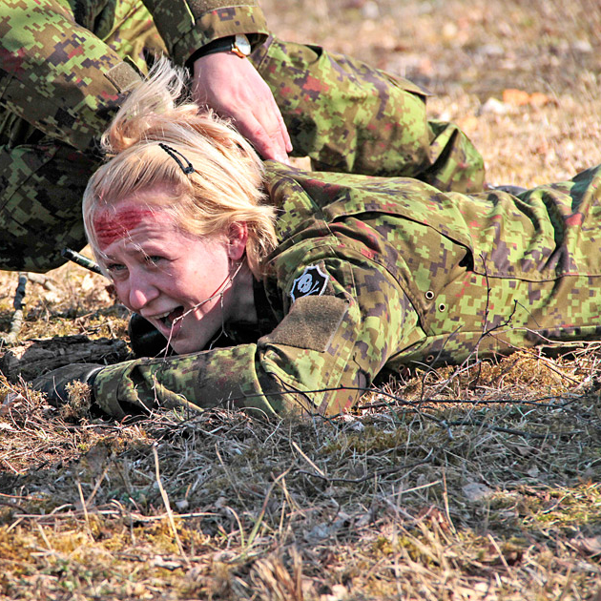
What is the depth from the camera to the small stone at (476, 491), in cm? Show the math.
Edges: (464, 496), (493, 489)
Physical size across the view ≈ 7.1 cm
Size in the image = √((493 - 464)² + (496 - 489)²) = 30 px
Focal length ≈ 1690 px
Depth = focal length · physical size / size in the image = 1690 · 7.1 / 30 = 400.0 cm
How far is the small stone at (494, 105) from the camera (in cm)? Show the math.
Edges: (481, 107), (511, 109)
Physical size across the view ≈ 24.5 cm
Size in the image = √((511 - 481)² + (109 - 107)²) = 30 px
Depth = focal length · physical size / size in the image = 1690 · 24.5 / 30 = 1380.2 cm
